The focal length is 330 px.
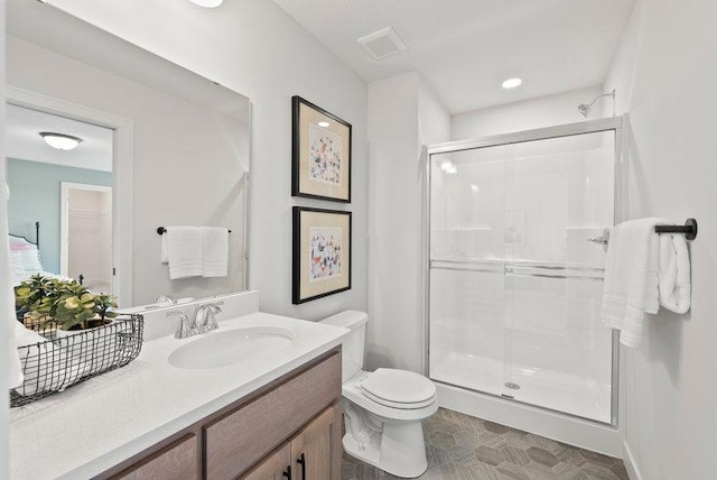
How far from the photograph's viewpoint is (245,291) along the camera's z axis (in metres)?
1.60

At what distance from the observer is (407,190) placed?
2.48 metres

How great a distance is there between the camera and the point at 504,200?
240cm

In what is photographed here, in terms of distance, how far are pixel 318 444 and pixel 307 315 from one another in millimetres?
865

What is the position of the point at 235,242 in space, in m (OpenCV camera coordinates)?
(-0.58, 0.01, 1.56)

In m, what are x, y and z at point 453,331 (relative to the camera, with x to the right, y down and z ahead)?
(0.74, 0.72, 2.58)

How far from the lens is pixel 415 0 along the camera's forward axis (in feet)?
5.63

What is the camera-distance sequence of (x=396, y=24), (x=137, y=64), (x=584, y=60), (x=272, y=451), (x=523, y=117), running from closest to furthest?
(x=272, y=451) → (x=137, y=64) → (x=396, y=24) → (x=584, y=60) → (x=523, y=117)

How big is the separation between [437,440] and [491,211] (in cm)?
158

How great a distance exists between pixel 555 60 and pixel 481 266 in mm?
1515

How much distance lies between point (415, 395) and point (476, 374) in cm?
98

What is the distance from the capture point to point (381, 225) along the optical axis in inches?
102

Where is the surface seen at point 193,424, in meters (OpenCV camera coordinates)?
(-0.39, 0.43, 0.77)

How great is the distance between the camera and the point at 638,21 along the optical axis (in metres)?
1.64

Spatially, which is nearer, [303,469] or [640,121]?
[303,469]

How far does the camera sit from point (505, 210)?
7.87ft

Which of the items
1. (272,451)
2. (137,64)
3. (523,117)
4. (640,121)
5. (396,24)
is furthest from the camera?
(523,117)

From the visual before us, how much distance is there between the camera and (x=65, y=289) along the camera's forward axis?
36.2 inches

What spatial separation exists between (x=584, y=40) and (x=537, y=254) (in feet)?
4.51

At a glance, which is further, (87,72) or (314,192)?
(314,192)

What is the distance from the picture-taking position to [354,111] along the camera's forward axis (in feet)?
8.07

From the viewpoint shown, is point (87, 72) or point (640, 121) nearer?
point (87, 72)

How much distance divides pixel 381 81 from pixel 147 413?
2536 millimetres
